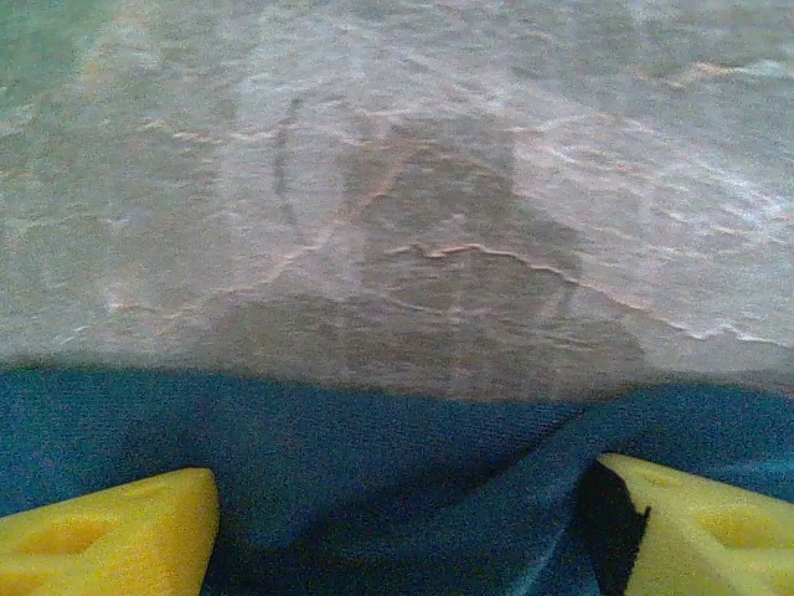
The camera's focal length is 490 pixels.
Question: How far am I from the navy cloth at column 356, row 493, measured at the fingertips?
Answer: About 0.010 m from the navy cloth.

